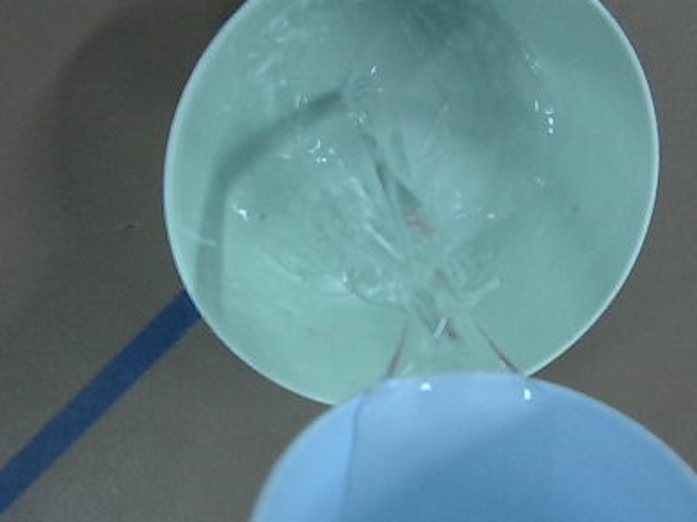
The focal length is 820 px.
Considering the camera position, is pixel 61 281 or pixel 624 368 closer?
pixel 61 281

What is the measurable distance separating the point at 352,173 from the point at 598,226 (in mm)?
69

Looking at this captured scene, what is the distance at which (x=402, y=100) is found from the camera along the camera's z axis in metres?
0.23

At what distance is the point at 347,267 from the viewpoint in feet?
0.79

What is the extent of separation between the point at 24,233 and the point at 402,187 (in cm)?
10.5

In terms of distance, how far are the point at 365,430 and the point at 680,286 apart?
0.475 ft

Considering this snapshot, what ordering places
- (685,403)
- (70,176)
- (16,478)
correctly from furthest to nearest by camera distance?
(685,403) > (16,478) > (70,176)

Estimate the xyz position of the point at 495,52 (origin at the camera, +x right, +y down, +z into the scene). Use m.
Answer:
(0.040, -0.057, 0.221)

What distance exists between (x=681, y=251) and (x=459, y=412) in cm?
12.6

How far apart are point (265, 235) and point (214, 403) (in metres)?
0.06

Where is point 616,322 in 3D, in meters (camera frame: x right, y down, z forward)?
(0.088, 0.020, 0.265)

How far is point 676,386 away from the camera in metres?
0.28

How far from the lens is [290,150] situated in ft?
0.74

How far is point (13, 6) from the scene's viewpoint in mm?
209

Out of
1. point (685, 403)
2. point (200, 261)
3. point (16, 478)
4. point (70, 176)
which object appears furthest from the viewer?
point (685, 403)

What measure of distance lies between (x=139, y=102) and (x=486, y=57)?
9.4 centimetres

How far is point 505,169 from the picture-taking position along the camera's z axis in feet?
0.77

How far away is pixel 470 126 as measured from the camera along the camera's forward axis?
0.756 ft

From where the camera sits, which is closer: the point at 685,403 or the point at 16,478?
the point at 16,478

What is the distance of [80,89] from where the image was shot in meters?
0.22

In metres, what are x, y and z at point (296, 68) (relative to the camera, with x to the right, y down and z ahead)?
(-0.014, -0.051, 0.215)

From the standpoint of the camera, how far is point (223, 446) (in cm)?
26.2
